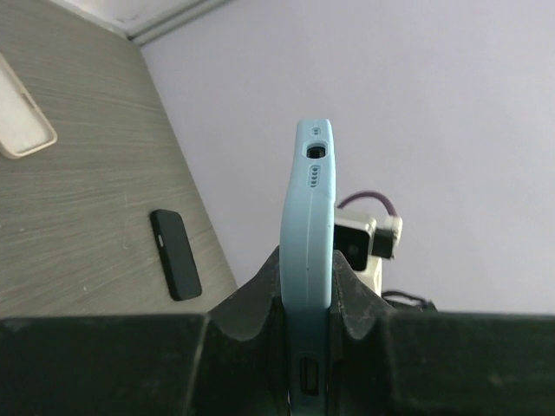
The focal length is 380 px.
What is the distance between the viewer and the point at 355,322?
0.234 feet

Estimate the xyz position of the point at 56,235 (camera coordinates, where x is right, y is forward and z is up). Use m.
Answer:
(-0.246, 0.442, -0.031)

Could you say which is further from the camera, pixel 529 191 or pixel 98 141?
pixel 529 191

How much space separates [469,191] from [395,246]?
530 mm

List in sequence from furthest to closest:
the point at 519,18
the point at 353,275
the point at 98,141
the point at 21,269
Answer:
the point at 519,18 > the point at 98,141 > the point at 21,269 > the point at 353,275

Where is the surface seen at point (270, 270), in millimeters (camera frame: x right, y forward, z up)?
(-2, 112, -19)

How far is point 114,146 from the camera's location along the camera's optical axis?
60.3cm

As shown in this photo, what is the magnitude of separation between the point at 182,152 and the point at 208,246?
0.221m

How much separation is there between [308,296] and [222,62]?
786 millimetres

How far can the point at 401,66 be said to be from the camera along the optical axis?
71.7cm

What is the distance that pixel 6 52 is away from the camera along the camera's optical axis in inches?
18.76

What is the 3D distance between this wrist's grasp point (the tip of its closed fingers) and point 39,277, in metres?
0.363

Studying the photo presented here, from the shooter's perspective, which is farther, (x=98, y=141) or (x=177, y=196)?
(x=177, y=196)

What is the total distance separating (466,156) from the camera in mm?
711

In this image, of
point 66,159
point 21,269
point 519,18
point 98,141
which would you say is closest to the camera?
point 21,269

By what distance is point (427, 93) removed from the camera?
71.3 centimetres

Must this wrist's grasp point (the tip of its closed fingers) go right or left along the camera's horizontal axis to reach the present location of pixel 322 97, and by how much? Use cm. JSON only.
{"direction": "right", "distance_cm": 8.1}

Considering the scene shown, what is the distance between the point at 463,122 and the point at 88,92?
661mm

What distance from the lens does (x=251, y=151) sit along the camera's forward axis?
0.803 metres

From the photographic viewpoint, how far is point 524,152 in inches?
27.04

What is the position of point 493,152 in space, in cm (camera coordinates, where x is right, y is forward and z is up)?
(42.7, 69.9, 11.1)

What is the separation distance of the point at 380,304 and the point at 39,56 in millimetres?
597

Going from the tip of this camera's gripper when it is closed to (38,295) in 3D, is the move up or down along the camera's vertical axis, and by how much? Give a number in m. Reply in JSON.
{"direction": "down", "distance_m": 0.069}

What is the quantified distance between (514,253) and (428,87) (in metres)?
0.378

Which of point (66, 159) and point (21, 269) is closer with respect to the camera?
point (21, 269)

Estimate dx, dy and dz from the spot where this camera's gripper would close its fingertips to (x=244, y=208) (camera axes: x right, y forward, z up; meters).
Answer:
(-0.079, 0.673, 0.018)

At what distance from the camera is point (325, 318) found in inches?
3.44
